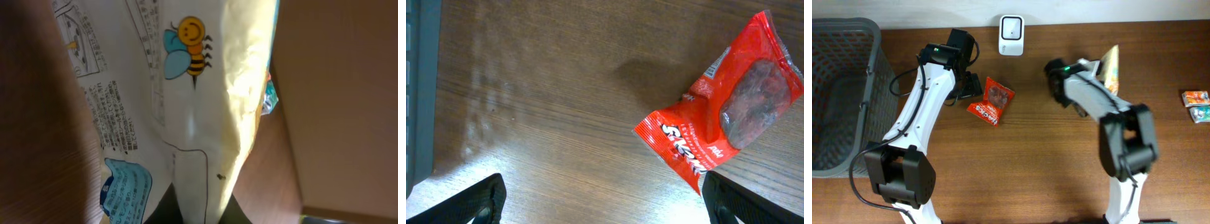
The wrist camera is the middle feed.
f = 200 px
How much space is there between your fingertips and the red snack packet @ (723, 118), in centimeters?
Approximately 13.3 cm.
